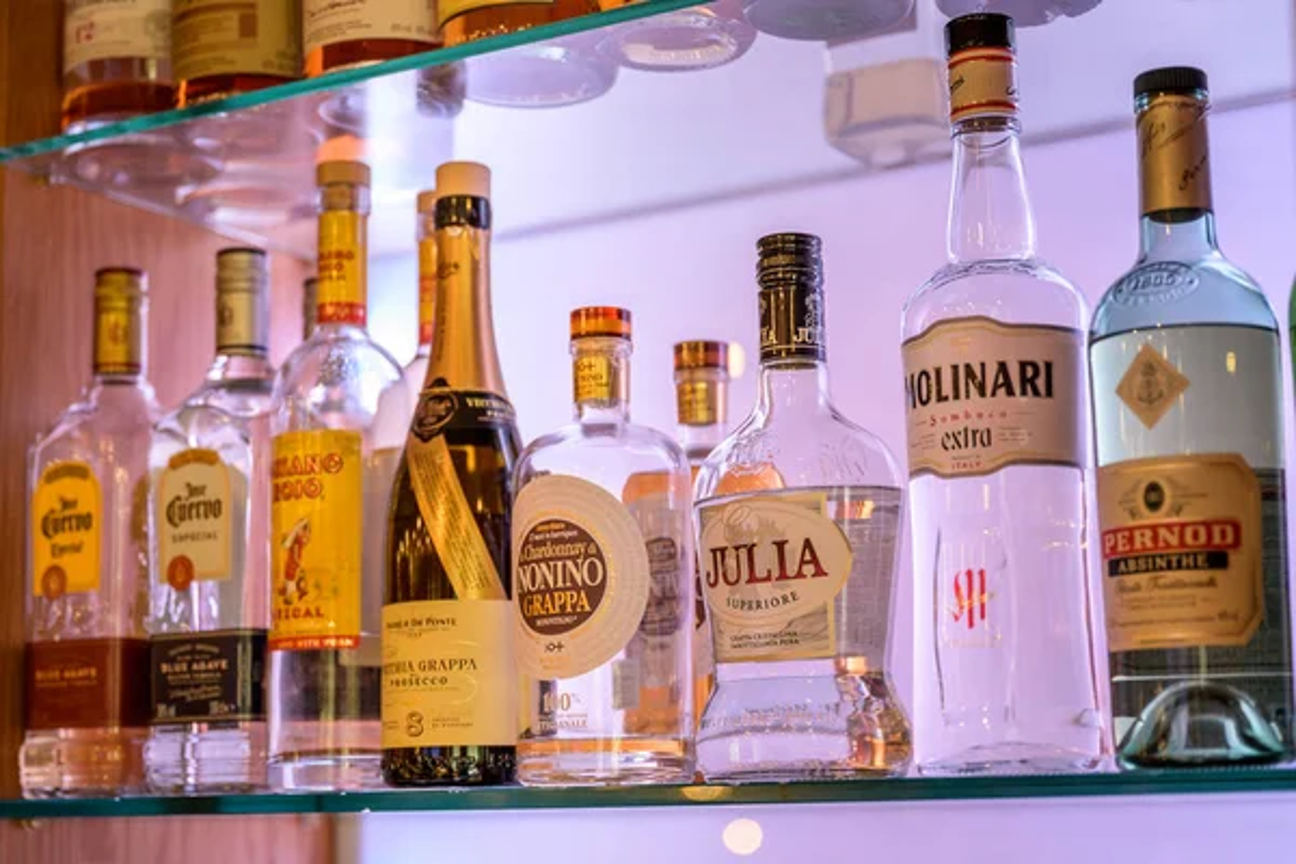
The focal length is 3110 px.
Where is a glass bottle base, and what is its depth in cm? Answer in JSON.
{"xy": [605, 763], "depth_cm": 137.9}
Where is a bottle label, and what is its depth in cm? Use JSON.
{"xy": [316, 541], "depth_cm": 149.0}
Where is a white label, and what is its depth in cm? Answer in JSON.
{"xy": [575, 577], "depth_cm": 138.7}
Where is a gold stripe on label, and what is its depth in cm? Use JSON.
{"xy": [452, 521], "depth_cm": 145.8}
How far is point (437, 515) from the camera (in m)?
1.465
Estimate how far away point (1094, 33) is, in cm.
143.4
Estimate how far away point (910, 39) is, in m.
1.480
